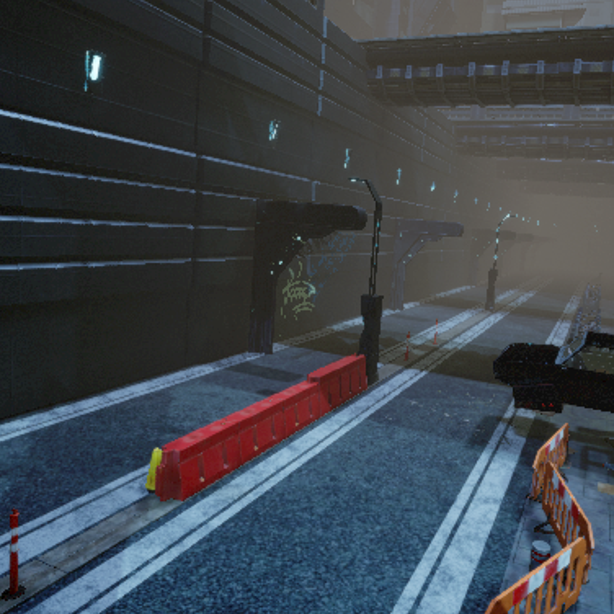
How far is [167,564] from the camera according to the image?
711cm

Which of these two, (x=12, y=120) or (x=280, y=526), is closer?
(x=280, y=526)

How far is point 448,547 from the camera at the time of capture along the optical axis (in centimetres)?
733

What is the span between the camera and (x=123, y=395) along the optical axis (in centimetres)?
1319

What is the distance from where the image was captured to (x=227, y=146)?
1572cm

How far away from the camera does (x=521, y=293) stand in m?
40.0

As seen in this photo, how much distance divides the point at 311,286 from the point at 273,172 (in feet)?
17.1

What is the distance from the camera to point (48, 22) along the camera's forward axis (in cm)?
1090

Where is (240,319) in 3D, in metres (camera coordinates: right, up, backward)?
(-1.97, -0.35, -17.49)

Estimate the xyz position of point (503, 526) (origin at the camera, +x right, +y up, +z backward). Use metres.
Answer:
(3.05, -3.36, -7.82)

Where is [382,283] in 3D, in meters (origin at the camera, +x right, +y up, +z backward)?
(4.18, 1.29, -27.38)

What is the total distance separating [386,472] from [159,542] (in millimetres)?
3904

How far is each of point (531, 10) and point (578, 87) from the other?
45.2 meters

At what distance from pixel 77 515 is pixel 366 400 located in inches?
275

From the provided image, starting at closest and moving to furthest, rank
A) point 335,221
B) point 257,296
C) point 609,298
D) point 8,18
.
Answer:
point 8,18, point 335,221, point 257,296, point 609,298

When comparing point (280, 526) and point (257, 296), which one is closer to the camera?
point (280, 526)

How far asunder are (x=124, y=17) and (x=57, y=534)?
10.3 metres

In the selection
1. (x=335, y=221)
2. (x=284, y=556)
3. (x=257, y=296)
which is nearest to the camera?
(x=284, y=556)

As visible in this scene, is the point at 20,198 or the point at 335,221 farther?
the point at 335,221

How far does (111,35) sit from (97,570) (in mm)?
10608

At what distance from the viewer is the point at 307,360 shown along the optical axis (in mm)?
16993

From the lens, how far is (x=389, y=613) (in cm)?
615

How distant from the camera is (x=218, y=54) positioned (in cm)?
1451
